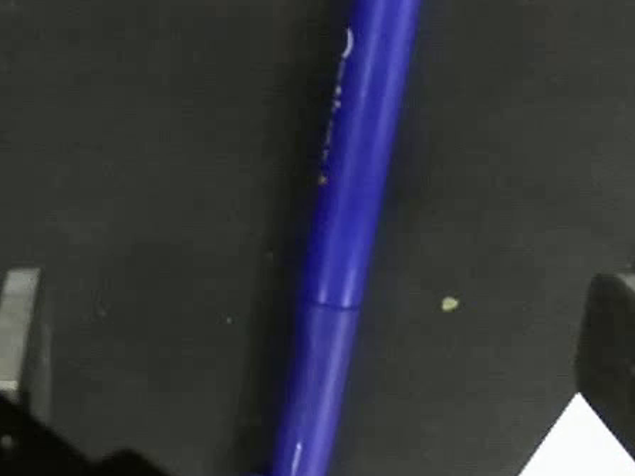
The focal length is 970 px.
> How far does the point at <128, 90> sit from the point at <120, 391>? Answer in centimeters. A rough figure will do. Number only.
6
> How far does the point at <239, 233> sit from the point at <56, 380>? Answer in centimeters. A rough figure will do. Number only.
4
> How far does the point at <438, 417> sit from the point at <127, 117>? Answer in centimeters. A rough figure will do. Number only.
9
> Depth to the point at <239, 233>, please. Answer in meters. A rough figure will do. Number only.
0.18
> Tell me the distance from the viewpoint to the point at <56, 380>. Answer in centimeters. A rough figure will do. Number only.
18
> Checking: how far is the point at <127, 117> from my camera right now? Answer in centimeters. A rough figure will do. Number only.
16
